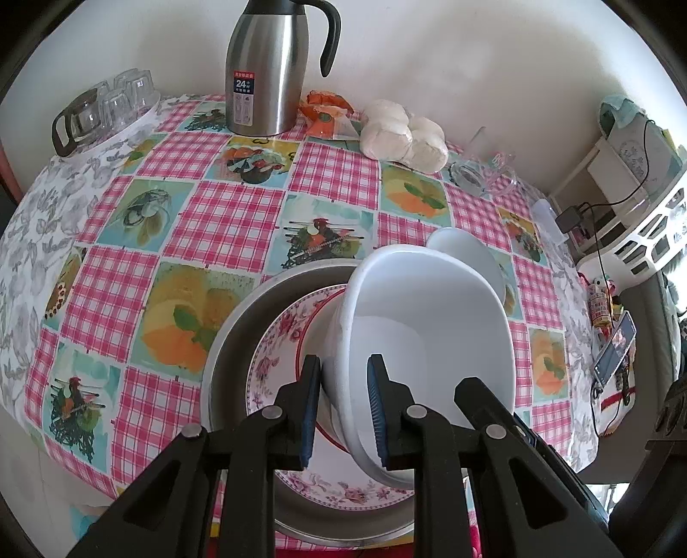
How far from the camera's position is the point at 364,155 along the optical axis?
1.262 feet

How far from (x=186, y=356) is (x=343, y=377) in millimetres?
197

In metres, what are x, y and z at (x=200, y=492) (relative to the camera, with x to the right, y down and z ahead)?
(-0.038, 0.052, 0.048)

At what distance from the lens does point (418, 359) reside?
0.546 feet

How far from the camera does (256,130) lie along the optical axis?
344 mm

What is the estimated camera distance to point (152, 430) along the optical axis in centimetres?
17.0

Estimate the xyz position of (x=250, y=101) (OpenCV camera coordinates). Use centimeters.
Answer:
(-13.6, -28.6, 29.4)

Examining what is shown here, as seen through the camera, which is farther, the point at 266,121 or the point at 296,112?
the point at 296,112

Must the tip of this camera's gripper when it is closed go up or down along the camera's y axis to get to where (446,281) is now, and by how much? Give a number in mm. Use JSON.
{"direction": "up", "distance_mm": 42}

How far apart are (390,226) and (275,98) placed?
0.860 ft

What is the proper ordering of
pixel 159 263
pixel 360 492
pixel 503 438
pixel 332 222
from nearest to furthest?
pixel 503 438 → pixel 360 492 → pixel 159 263 → pixel 332 222

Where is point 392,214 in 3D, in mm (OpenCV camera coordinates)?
(68, -109, 340)

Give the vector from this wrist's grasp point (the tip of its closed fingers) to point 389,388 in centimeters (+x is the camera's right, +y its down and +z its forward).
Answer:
(1.8, 0.0, -3.8)

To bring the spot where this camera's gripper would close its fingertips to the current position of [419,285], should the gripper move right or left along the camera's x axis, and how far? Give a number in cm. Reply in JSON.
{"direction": "right", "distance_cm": 4.1}

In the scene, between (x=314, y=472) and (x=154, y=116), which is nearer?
(x=314, y=472)

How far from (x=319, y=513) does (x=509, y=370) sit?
0.507ft

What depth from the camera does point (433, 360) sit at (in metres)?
0.164

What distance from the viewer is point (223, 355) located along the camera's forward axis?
16.3 centimetres

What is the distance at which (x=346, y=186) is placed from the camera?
34.1 centimetres

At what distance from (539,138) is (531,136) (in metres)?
0.027

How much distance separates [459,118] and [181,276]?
2.055ft

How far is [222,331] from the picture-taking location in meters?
0.168

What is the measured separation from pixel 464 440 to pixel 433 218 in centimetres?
34.1

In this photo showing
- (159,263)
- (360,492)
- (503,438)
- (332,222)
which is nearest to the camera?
(503,438)

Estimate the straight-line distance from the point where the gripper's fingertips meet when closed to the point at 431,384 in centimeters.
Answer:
7.0

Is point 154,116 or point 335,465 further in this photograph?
point 154,116

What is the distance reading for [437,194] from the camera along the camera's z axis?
1.250ft
